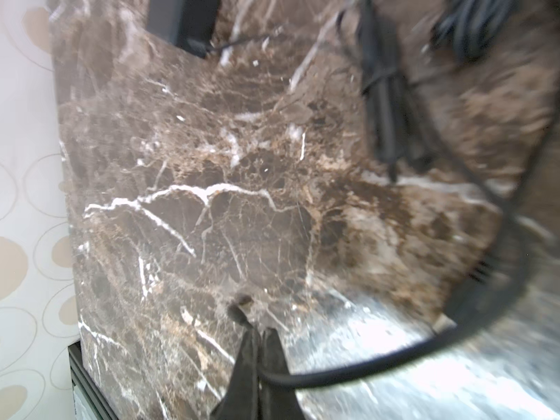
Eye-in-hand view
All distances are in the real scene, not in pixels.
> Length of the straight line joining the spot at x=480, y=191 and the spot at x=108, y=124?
Somewhere around 0.296 m.
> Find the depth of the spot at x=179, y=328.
Maybe 0.205 m.
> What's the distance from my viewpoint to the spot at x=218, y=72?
About 0.145 m from the camera.
